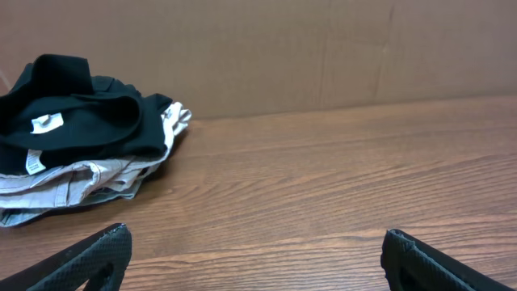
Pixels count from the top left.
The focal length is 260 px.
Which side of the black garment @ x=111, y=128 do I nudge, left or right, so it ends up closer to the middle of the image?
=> left
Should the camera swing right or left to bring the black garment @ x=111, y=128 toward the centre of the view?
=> left
